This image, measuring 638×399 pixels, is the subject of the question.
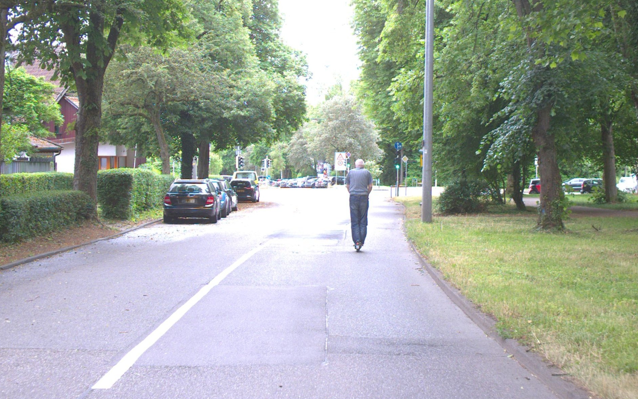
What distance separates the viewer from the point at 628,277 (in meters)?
17.0

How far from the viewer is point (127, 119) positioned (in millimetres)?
58398

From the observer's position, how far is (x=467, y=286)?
1525 centimetres

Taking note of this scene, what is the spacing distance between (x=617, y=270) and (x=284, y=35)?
49547mm

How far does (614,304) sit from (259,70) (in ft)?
150

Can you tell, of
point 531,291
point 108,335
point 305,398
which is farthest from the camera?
point 531,291

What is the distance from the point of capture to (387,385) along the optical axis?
8.73 meters

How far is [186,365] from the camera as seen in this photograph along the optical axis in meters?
9.53

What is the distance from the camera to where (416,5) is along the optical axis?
39.8 metres

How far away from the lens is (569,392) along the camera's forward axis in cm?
812

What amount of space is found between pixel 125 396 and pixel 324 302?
21.1 ft

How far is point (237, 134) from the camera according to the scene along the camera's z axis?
60.5 meters

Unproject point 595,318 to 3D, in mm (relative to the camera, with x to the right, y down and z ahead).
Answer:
(2872, 1224, 12036)

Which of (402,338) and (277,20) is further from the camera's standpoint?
(277,20)

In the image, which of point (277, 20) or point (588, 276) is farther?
point (277, 20)

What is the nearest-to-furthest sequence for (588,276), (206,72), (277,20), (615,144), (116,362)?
(116,362) → (588,276) → (206,72) → (615,144) → (277,20)

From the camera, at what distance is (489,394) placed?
27.6ft

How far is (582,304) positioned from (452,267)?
5132 millimetres

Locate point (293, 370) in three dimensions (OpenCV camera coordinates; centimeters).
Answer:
(-21, 137, 934)

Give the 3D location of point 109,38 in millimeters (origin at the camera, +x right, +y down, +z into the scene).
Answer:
(-5527, -4224, 30522)

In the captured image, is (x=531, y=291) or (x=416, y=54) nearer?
(x=531, y=291)

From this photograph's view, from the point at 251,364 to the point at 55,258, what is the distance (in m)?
12.6

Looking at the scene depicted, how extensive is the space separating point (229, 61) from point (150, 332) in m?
49.0
